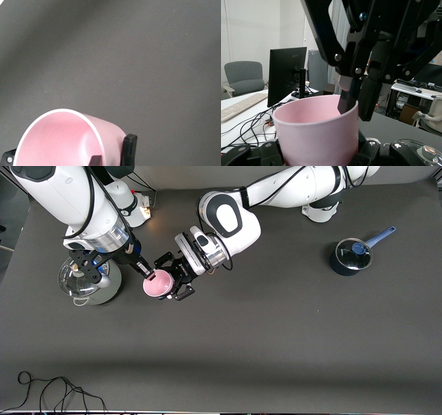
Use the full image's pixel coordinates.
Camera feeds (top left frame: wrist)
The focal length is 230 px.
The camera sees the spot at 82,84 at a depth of 636 millimetres.
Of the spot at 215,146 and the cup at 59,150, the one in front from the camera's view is the cup at 59,150.
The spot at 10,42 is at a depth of 652 millimetres.
